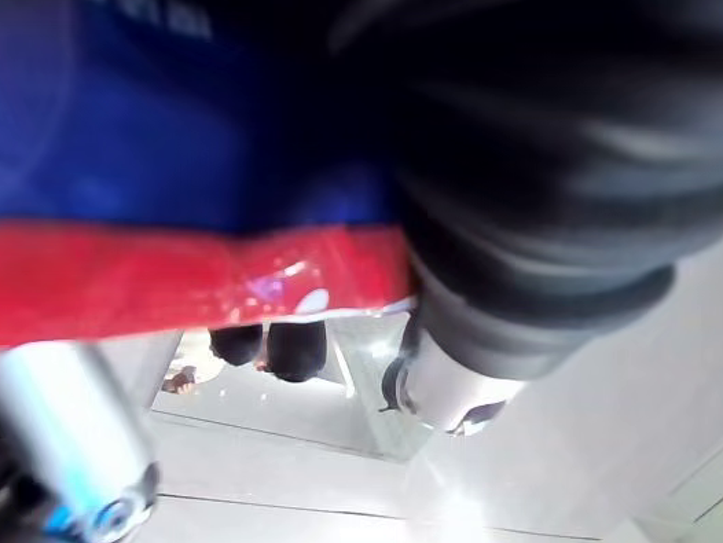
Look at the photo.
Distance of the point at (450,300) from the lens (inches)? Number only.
3

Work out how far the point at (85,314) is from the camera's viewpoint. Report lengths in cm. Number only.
5

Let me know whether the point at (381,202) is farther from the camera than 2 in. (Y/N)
Y

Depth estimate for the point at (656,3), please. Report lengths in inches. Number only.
2

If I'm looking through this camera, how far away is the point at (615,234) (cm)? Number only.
6

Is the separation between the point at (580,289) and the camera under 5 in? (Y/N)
Y

